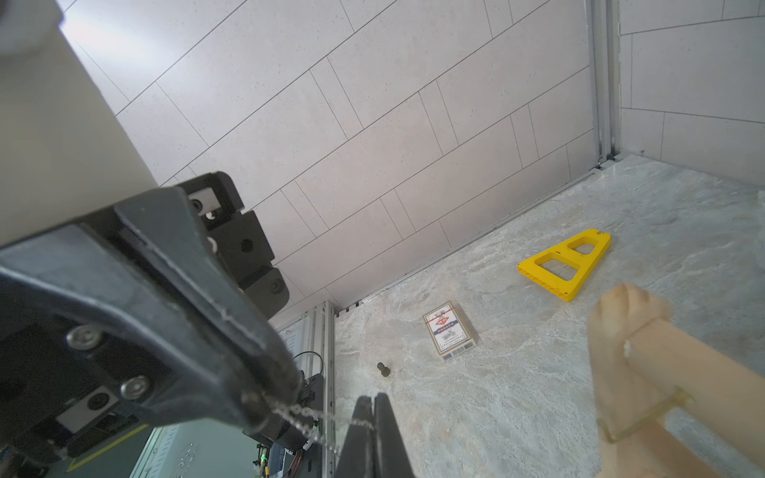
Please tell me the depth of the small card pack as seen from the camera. 440 mm
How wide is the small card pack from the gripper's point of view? 59 mm
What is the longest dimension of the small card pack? 85 mm
